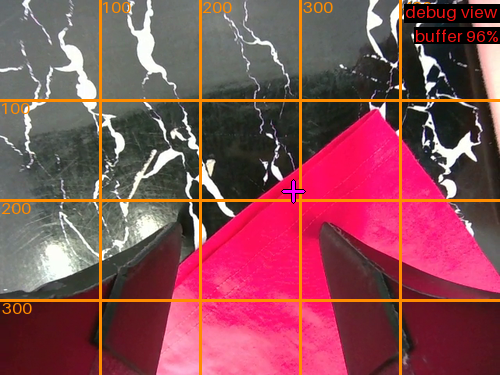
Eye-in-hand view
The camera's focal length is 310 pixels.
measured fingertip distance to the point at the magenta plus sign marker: 3 cm
